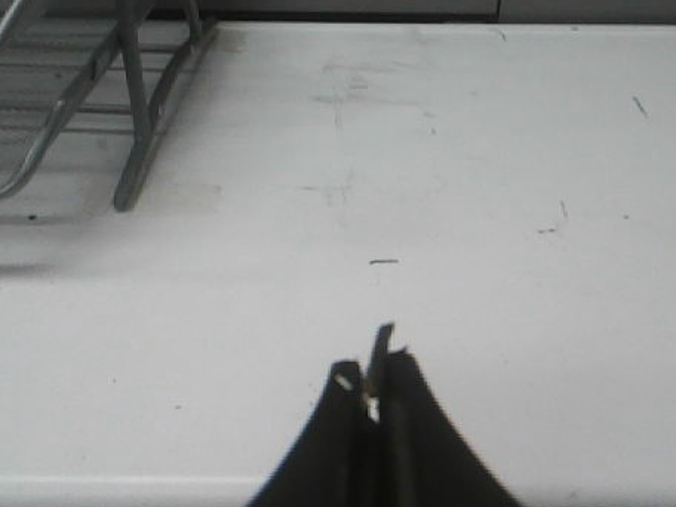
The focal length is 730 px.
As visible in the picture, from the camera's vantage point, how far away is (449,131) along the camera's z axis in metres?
0.501

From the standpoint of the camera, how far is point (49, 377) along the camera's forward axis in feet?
1.070

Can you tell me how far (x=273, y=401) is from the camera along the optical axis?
0.314m

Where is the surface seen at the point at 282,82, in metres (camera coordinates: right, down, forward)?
(-0.043, -0.133, 0.562)

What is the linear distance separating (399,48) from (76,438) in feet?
1.412

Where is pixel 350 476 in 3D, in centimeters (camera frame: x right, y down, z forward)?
(0.1, 2.5, 8.3)

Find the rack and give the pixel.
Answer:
(28, 54)

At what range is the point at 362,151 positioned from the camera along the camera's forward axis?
0.478 m

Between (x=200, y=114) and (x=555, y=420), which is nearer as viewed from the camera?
(x=555, y=420)

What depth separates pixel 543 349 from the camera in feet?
1.100

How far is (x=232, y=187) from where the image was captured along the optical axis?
1.460 feet

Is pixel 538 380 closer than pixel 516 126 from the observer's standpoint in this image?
Yes

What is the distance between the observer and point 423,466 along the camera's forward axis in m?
0.082

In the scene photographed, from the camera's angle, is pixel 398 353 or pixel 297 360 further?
pixel 297 360

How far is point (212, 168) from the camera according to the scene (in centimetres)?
46.4

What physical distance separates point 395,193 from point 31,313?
8.19 inches

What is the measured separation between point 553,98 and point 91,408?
15.43 inches

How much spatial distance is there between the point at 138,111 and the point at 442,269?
0.212 meters
